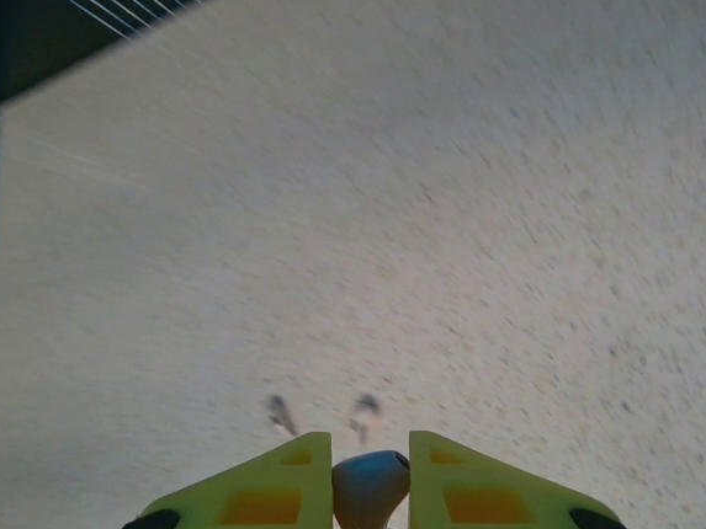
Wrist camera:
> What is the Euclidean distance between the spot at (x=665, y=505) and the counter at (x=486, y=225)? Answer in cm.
19.0 cm.
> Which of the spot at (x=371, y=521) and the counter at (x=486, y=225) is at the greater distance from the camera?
The counter at (x=486, y=225).
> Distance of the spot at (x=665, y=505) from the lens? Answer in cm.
25.0 cm.
